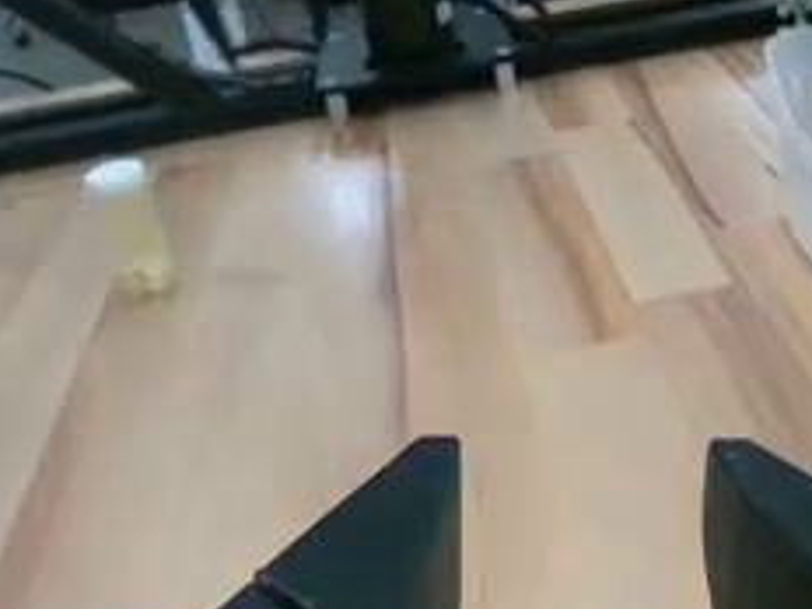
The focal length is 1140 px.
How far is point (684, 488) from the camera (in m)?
0.354
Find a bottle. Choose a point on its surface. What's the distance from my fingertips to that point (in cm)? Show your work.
Where the fingertips would meet: at (599, 481), depth ≈ 10.9 cm
Bottle: at (120, 187), depth ≈ 50.5 cm
Ahead = object depth - fingertip depth = 50.5 - 10.9 = 39.6 cm
Right of the fingertips ≈ -17.4 cm
Down from the fingertips ≈ -6.3 cm
Straight-line distance = √(ahead² + right² + down²) = √(39.6² + (-17.4)² + (-6.3)²) = 43.7 cm
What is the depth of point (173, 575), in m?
0.352
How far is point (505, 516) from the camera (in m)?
0.354
